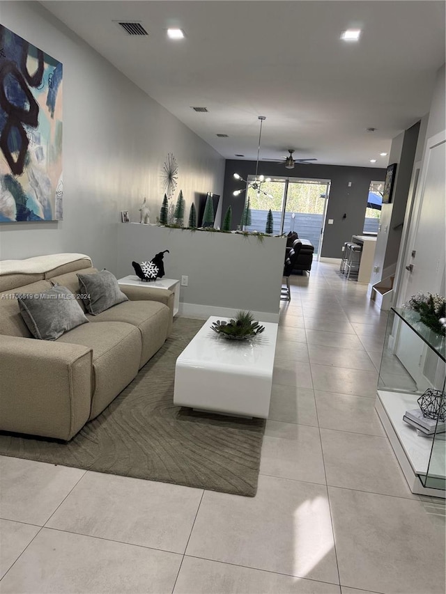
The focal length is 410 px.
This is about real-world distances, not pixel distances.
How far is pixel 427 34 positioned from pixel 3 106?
3226mm

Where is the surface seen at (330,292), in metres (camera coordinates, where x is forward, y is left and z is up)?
(7.57, -2.00, 0.08)

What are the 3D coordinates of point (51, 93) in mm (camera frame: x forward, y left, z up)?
(3371, 1419, 1681)

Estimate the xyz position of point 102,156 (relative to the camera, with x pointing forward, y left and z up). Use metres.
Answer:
(4.42, 1.30, 1.52)

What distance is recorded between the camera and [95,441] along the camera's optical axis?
7.61ft

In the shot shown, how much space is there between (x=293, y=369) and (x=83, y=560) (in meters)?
2.42

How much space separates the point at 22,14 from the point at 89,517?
11.1ft

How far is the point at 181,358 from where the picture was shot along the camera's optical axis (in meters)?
2.58

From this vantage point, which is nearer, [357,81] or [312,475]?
[312,475]

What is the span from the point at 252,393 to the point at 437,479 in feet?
3.48

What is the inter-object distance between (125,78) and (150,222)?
1903 millimetres

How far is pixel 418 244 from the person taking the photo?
13.2 feet

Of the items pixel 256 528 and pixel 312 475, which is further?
pixel 312 475

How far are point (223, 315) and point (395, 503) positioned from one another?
332 cm

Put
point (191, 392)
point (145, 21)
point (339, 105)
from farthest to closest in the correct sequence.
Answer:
point (339, 105)
point (145, 21)
point (191, 392)

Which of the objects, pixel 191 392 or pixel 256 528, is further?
pixel 191 392

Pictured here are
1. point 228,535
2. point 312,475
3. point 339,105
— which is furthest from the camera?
point 339,105

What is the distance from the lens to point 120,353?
2.72 metres

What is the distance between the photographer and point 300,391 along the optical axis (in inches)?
127

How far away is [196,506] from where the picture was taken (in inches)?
74.4

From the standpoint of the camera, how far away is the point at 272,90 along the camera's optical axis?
4.91 metres

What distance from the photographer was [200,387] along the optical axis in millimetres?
2559

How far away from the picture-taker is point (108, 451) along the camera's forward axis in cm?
223
